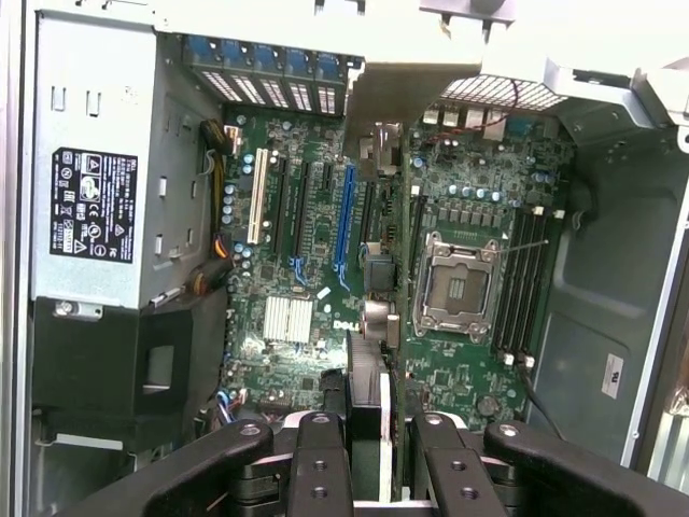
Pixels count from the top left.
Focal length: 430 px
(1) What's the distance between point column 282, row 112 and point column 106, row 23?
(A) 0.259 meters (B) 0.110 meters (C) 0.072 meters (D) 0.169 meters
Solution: D
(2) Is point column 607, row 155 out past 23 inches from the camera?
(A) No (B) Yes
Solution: A
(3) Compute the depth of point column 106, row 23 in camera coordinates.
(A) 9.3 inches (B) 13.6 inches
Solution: A
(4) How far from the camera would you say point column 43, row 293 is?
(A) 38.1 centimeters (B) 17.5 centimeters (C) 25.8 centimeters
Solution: C
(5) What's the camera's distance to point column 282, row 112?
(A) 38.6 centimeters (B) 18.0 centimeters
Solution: A
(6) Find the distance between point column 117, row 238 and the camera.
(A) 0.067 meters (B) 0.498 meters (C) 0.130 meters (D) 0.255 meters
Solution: D
